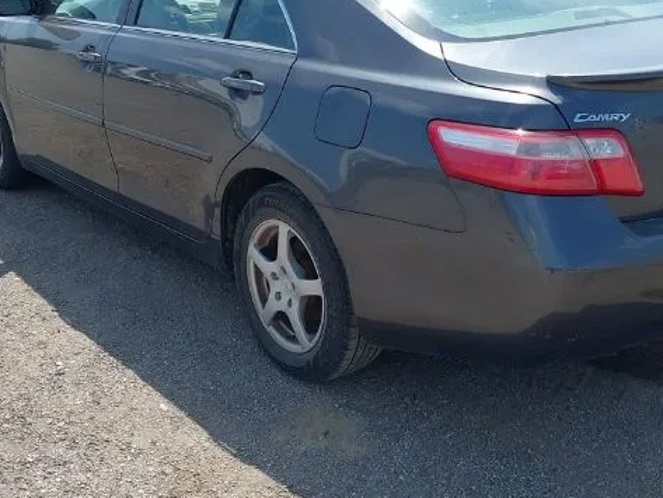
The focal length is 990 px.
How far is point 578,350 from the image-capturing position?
2857mm

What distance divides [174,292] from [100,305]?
33 centimetres

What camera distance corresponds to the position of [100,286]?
4588 mm

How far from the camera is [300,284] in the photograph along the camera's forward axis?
138 inches

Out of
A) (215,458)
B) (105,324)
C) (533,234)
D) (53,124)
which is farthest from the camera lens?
(53,124)

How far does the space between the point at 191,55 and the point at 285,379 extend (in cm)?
130

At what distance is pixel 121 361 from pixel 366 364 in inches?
40.3

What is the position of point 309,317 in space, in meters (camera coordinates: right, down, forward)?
(-0.08, 0.25, 3.62)

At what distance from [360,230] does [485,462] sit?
0.83 metres

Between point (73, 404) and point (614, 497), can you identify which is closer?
point (614, 497)

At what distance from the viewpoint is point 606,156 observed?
2.71m

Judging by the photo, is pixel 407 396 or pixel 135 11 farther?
pixel 135 11

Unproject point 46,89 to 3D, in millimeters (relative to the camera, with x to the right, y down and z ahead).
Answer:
(-1409, -793, 4966)

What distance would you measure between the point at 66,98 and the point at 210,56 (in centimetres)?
130

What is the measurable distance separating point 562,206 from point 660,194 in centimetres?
34

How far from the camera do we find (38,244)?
16.9ft

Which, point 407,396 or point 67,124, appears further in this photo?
point 67,124

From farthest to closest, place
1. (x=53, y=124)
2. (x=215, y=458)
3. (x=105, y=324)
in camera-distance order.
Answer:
(x=53, y=124) → (x=105, y=324) → (x=215, y=458)

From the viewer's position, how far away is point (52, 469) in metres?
3.20

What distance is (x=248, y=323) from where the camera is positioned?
13.4 feet

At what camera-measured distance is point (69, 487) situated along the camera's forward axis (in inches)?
122

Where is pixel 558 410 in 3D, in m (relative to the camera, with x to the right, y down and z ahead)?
(0.78, 0.55, 3.39)

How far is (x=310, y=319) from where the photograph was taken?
11.9 feet
